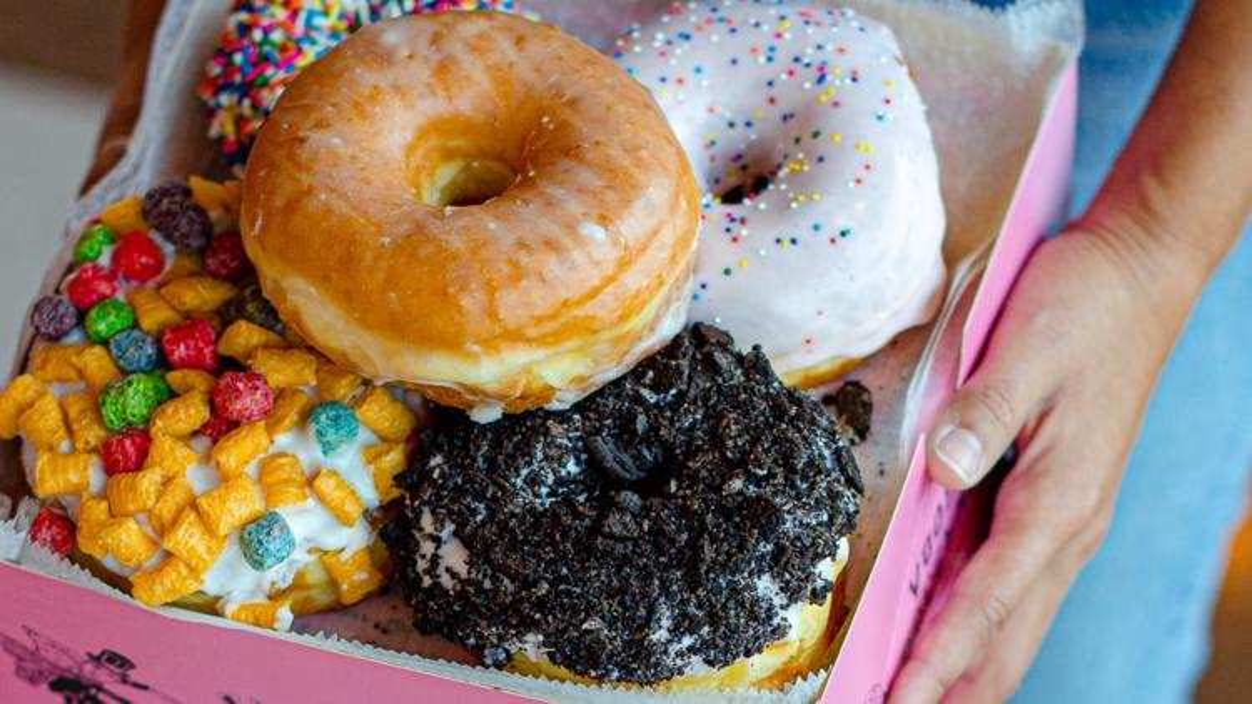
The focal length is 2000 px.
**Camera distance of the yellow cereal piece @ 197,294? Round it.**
39 cm

